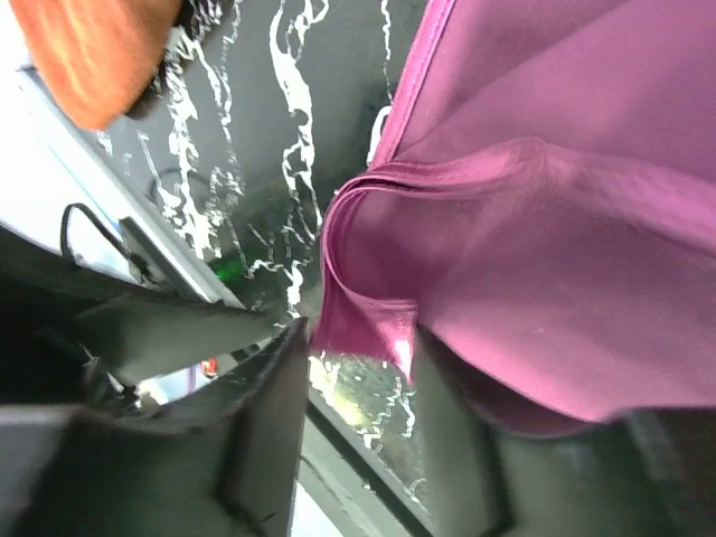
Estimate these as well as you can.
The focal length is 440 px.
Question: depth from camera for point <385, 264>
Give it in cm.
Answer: Roughly 16.4 cm.

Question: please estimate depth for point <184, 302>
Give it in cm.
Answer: Roughly 17.8 cm.

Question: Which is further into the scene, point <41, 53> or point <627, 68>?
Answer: Point <41, 53>.

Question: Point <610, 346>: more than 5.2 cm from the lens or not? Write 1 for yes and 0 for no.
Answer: 1

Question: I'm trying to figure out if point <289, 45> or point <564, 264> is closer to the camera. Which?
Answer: Point <564, 264>.

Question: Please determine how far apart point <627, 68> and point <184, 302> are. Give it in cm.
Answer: Roughly 16.4 cm.

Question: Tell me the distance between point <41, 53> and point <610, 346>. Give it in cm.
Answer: Roughly 32.5 cm.

